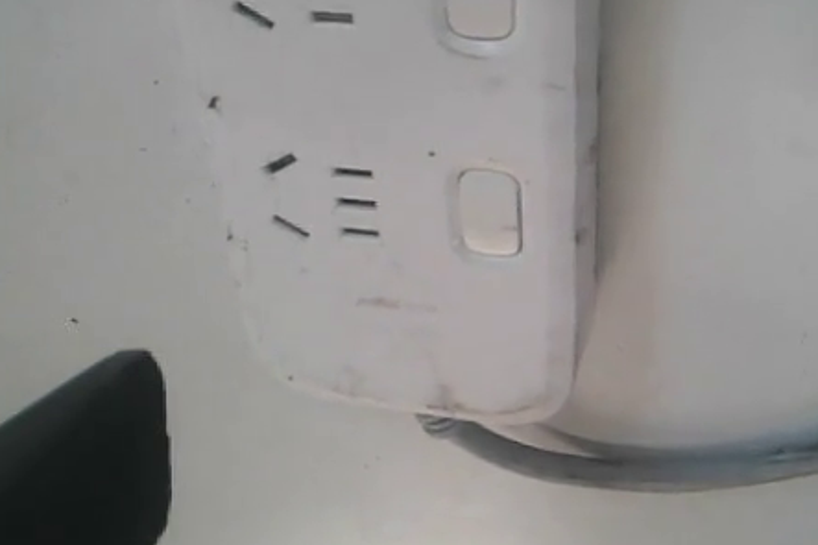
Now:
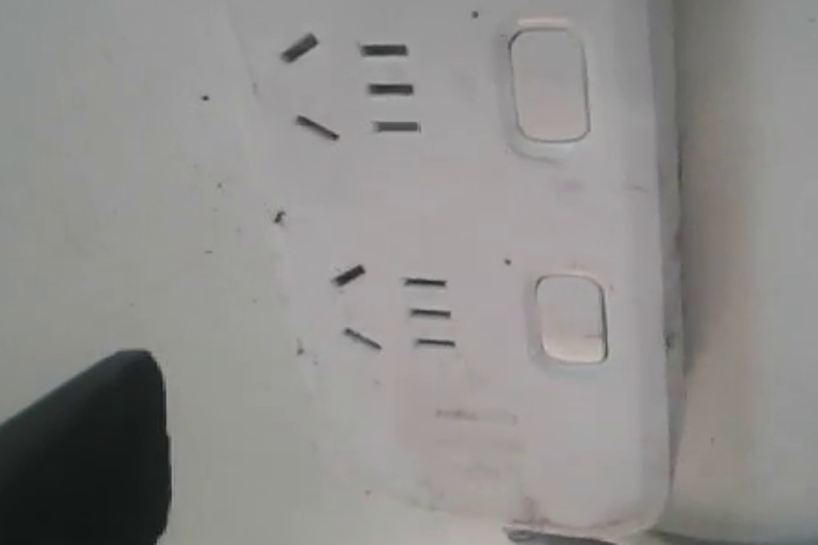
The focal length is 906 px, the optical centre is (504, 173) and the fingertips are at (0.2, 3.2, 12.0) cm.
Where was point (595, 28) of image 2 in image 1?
out of view
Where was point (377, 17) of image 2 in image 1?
out of view
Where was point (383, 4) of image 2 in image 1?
out of view
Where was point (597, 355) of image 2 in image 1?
[512, 247]
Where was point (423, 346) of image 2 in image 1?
[349, 235]
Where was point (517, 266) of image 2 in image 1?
[441, 158]
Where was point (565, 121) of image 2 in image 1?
[492, 19]
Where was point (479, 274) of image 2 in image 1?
[404, 165]
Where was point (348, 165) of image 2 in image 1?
[282, 53]
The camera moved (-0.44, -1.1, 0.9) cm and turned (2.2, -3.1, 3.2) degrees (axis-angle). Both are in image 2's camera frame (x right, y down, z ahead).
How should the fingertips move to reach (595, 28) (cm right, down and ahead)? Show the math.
Same point in image 1: out of view, so can't triangulate
Estimated depth ≈ 12.6 cm
Right of the camera = (x − centre x) × depth ÷ focal length = (595 − 504) × 12.6 ÷ 906 = 1.3 cm
Down from the camera = (y − centre y) × depth ÷ focal length = (28 − 173) × 12.6 ÷ 906 = -2.0 cm
From the fingertips = (right, down, depth) − fingertips = (1.3, -2.0, 12.6) − (0.2, 3.2, 12.0) = (1.1, -5.2, 0.6) cm
Between the fingers? no
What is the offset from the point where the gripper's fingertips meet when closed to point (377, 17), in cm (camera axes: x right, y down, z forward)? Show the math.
Same point in image 1: out of view, so can't triangulate
Estimated depth ≈ 13.4 cm
Right of the camera = (x − centre x) × depth ÷ focal length = (377 − 504) × 13.4 ÷ 906 = -1.9 cm
Down from the camera = (y − centre y) × depth ÷ focal length = (17 − 173) × 13.4 ÷ 906 = -2.3 cm
From the fingertips = (right, down, depth) − fingertips = (-1.9, -2.3, 13.4) − (0.2, 3.2, 12.0) = (-2.1, -5.5, 1.4) cm
Between the fingers? no
